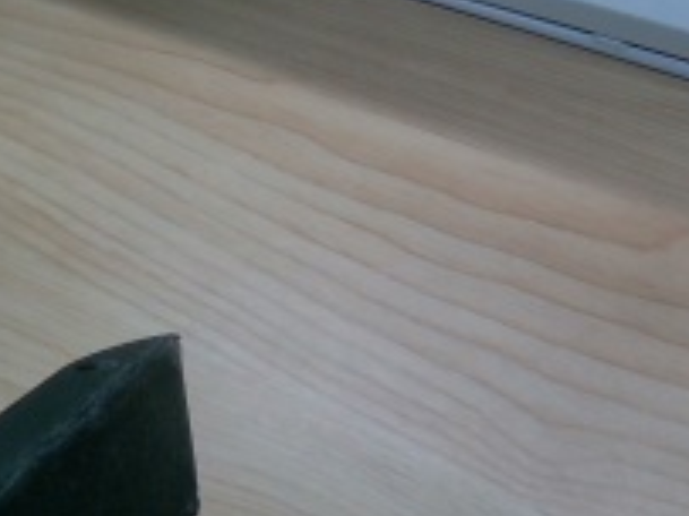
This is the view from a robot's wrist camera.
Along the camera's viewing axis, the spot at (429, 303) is 17.7 centimeters out.
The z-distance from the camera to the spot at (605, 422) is 15.0 centimeters.
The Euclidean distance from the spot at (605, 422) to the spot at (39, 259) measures 14.9 centimeters.
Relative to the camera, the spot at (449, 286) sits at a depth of 17.9 centimeters.
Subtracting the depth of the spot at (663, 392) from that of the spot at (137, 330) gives 3.7 centimeters.
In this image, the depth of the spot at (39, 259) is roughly 20.9 centimeters.
